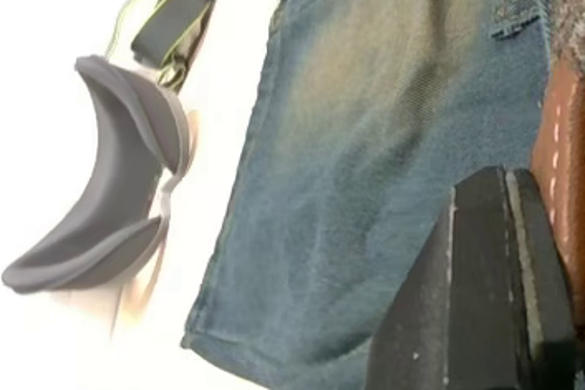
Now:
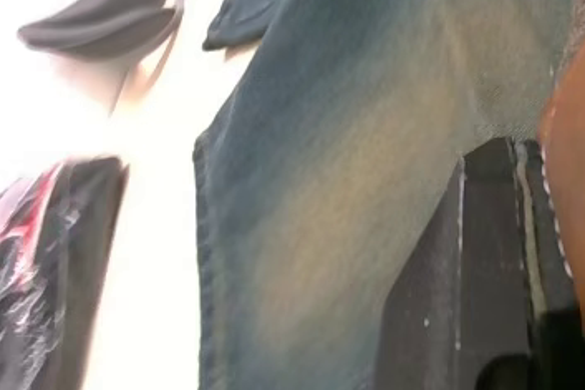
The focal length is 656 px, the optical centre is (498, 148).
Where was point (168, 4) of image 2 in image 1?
[152, 213]
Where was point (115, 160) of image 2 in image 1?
out of view
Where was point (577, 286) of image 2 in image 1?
on the gripper
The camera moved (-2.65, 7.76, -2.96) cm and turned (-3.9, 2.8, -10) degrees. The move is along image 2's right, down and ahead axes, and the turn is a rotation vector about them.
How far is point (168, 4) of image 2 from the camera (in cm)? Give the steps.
Match in image 1: (152, 213)
Lens distortion: small
Without the rotation = (152, 213) rotated by (3.9, -2.8, 10) degrees = (108, 104)
Disparity in y = 104 - 4 = 100 px
Pixels from centre = 104 - 148 = -44 px
Depth = (focal length * move down - pixels from centre * move ahead) / disparity = (656 * 7.76 - (-44) * (-2.96)) / 100 = (5090.56 - 130.24) / 100 = 4960.32 / 100 = 49.6 cm
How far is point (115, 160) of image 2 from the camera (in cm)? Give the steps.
Match in image 1: out of view, so can't triangulate
Depth: about 42.4 cm
